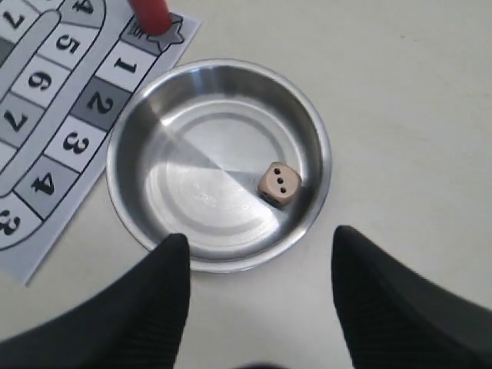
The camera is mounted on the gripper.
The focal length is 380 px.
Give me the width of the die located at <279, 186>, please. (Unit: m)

around 0.030 m

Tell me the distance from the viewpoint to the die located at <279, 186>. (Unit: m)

around 0.311 m

